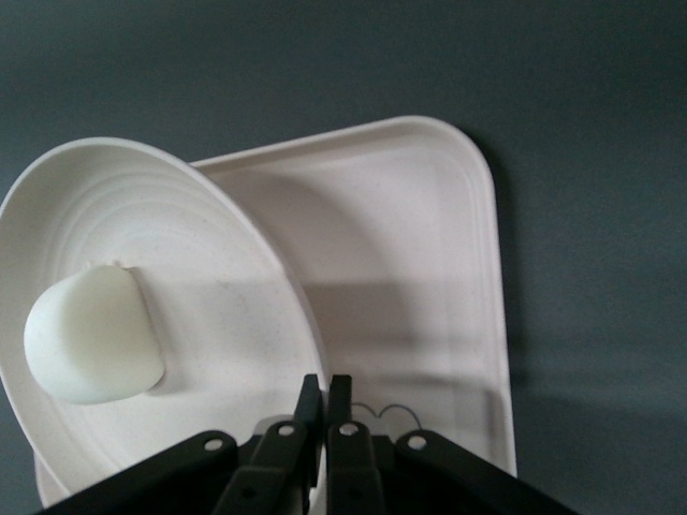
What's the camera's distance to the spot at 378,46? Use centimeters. 18.1
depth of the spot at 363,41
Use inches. 7.2
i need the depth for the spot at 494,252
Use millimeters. 162
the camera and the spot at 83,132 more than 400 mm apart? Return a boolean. false
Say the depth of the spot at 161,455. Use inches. 4.3
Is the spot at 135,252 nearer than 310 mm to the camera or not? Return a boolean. true
